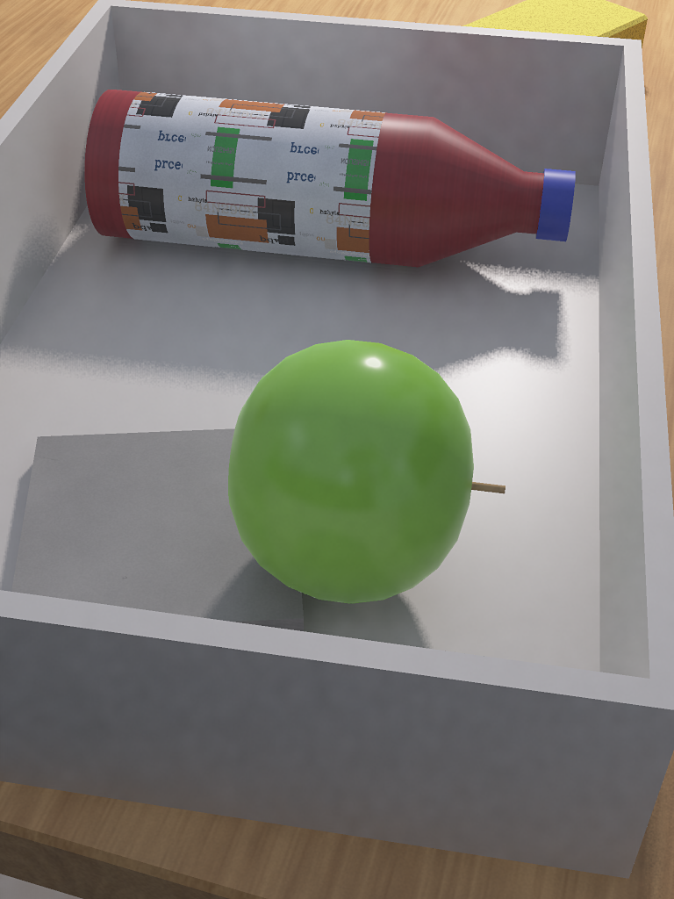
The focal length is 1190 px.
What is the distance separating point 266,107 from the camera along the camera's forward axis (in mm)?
510

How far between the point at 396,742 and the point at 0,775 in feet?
0.393

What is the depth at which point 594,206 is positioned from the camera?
578 millimetres

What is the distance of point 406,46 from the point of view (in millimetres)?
562

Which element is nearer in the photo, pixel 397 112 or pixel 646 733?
pixel 646 733

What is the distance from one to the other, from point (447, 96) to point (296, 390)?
289 mm

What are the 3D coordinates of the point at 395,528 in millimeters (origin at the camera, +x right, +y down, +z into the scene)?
(16, 22, 332)

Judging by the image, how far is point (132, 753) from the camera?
1.047 ft

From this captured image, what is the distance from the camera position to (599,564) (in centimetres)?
40.1

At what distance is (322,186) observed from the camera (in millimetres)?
495

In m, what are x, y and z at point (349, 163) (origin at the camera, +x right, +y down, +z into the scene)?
(0.005, -0.118, 0.492)

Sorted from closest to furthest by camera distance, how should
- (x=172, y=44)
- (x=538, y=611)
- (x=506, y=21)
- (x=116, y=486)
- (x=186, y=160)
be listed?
1. (x=538, y=611)
2. (x=116, y=486)
3. (x=186, y=160)
4. (x=172, y=44)
5. (x=506, y=21)

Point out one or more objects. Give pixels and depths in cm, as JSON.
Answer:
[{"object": "bottle", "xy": [307, 181], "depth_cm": 49.5}]

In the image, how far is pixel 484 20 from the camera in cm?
66.7

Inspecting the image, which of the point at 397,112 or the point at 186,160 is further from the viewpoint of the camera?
the point at 397,112

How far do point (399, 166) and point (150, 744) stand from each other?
0.273 metres

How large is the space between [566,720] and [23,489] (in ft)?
0.744

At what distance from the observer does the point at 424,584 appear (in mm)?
394
